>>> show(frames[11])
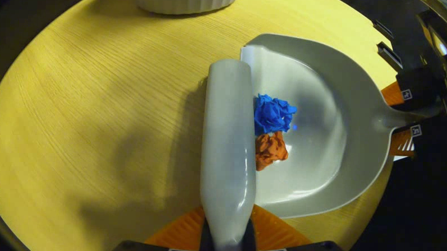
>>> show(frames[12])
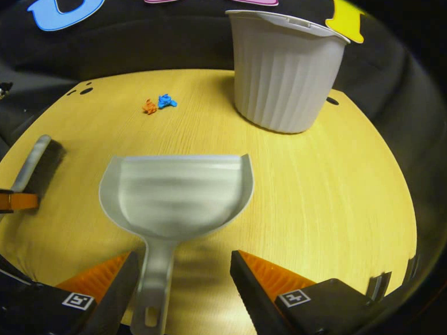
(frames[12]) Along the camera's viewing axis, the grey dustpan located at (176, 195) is 0.229 m out.
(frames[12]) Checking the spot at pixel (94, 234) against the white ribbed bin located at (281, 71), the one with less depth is the spot at pixel (94, 234).
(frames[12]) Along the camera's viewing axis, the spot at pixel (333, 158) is 0.307 m out.
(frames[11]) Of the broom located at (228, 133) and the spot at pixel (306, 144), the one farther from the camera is the spot at pixel (306, 144).
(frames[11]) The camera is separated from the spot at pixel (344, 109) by 0.201 m.
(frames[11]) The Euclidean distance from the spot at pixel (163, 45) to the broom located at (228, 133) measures 0.167 m.
